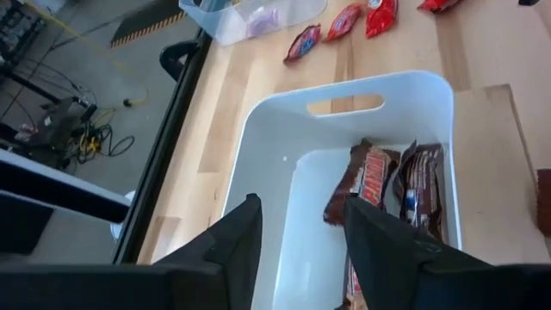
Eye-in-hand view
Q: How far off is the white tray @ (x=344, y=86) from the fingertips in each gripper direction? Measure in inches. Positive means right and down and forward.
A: 1.4, -1.4, 3.8
